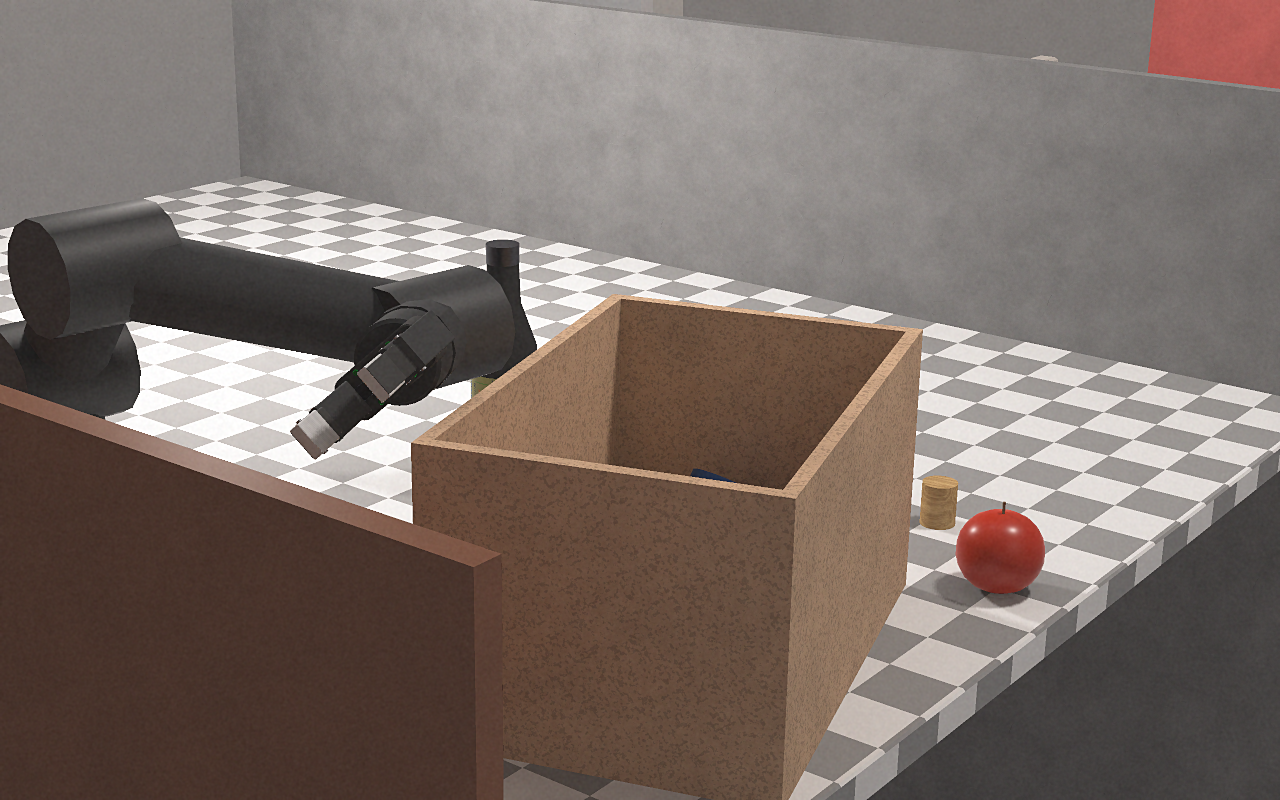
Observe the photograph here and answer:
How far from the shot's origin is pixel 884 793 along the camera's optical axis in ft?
8.293

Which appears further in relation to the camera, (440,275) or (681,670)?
(440,275)

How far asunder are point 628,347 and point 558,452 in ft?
0.475

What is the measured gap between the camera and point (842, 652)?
1.379 m

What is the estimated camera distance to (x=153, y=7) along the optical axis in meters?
4.565

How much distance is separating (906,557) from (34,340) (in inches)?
28.44

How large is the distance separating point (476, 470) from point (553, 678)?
0.150 metres

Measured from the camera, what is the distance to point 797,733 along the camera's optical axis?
127.1 centimetres

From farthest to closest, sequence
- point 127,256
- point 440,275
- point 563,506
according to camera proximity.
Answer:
point 440,275 > point 127,256 > point 563,506

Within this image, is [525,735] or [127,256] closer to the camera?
[525,735]

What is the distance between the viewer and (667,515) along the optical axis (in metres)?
1.216

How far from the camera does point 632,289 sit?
2414 mm

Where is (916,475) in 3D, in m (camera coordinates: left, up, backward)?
(-0.261, -0.071, -1.827)

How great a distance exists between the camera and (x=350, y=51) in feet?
9.101

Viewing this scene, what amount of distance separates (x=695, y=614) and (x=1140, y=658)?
1.165 m

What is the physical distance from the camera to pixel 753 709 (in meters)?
1.238

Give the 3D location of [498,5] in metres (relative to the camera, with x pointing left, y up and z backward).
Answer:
(0.189, 0.527, -2.584)
